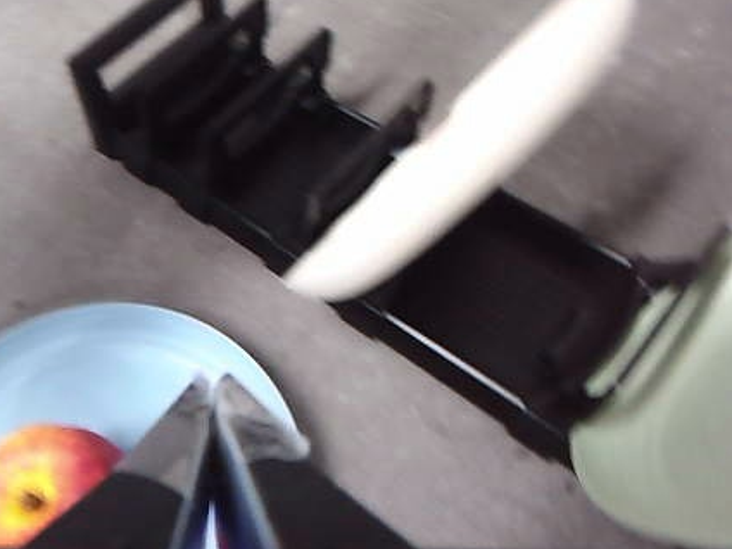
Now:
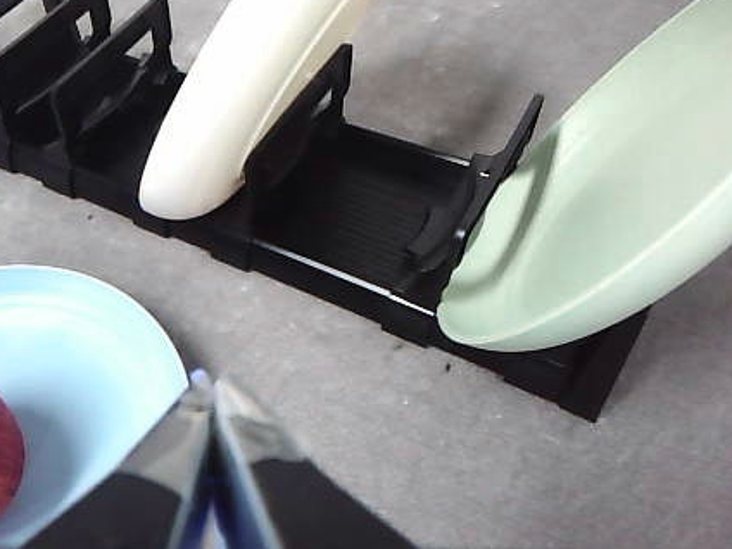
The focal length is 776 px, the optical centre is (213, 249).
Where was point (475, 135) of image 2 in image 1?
[636, 216]
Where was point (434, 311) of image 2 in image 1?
[565, 434]
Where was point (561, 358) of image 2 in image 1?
hidden
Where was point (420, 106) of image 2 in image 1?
[582, 171]
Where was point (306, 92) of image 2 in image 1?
hidden
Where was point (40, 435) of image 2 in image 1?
hidden
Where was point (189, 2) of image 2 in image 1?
[345, 2]
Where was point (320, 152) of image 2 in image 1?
[466, 218]
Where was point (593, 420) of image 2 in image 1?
out of view
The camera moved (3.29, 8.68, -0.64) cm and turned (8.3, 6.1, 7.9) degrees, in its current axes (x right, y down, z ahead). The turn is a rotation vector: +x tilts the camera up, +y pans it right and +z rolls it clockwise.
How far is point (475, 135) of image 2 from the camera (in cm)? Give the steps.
In image 1: (636, 216)
Lens distortion: small
With the camera's turn undone = (636, 216) rotated by (-8.3, -6.1, -7.9) degrees = (534, 278)
Disparity in y = 278 - 135 = 143 px
Pixels from centre = 278 - 249 = 29 px
Depth = (focal length * move down - pixels from centre * move ahead) / disparity = (776 * 8.68 - 29 * (-0.64)) / 143 = (6735.68 - (-18.56)) / 143 = 6754.24 / 143 = 47.2 cm
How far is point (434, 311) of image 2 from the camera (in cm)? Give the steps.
In image 1: (565, 434)
Lens distortion: small
With the camera's turn undone = (565, 434) rotated by (-8.3, -6.1, -7.9) degrees = (511, 501)
Disparity in y = 501 - 311 = 190 px
Pixels from centre = 501 - 249 = 252 px
Depth = (focal length * move down - pixels from centre * move ahead) / disparity = (776 * 8.68 - 252 * (-0.64)) / 190 = (6735.68 - (-161.28)) / 190 = 6896.96 / 190 = 36.3 cm
